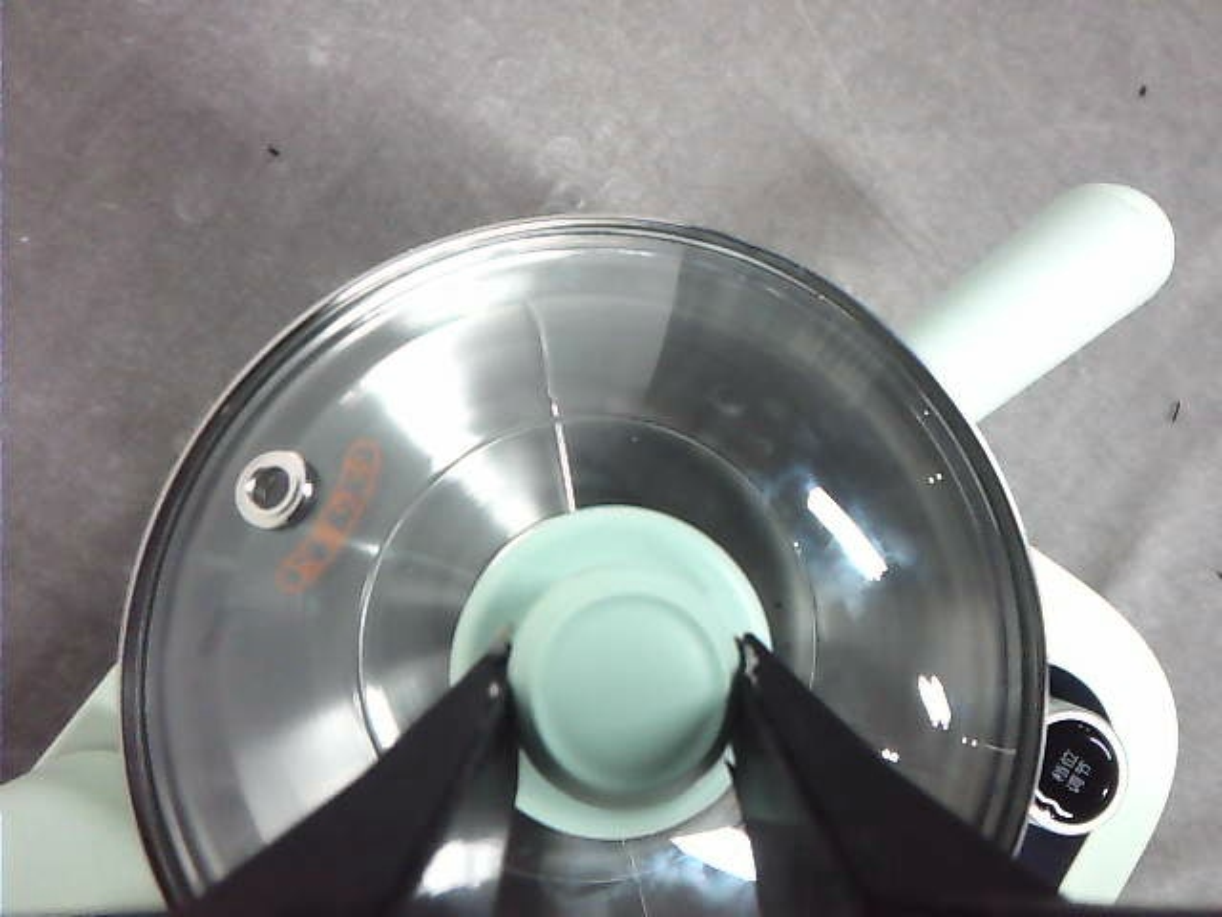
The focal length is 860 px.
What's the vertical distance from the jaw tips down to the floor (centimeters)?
17.2
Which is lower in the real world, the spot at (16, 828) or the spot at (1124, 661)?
spot at (1124, 661)
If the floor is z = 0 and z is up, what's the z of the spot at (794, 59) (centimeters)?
0.0
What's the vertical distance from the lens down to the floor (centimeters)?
29.8
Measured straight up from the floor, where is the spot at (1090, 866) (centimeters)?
5.7
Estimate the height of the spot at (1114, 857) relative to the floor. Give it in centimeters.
5.6
